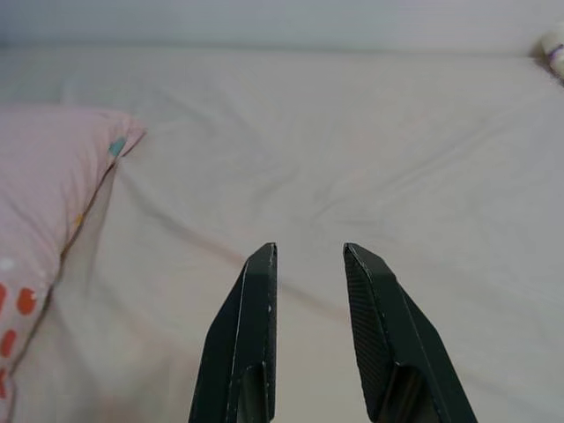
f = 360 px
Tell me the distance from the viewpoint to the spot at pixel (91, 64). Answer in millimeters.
792
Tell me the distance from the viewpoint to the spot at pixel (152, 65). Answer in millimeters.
785
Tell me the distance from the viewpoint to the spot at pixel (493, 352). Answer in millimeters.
374
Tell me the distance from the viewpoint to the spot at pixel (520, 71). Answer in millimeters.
820
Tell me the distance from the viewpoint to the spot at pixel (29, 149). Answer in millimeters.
429
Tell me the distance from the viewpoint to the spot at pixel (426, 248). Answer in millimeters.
461
